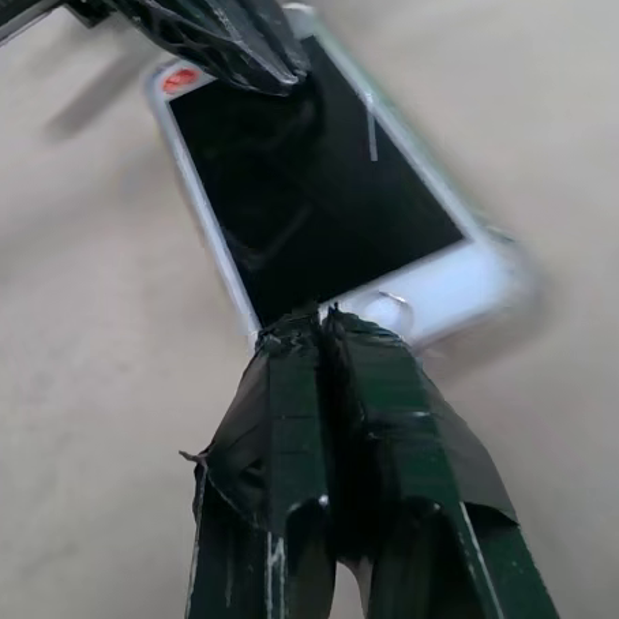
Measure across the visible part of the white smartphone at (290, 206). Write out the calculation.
Physical size: about 5.6 cm
Edge pixels: (208, 247), (420, 143)
Apparent size = sqrt((420 - 208)^2 + (247 - 143)^2) = 236 px
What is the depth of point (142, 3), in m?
0.131
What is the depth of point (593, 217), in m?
0.110
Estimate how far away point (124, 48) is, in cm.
16.6
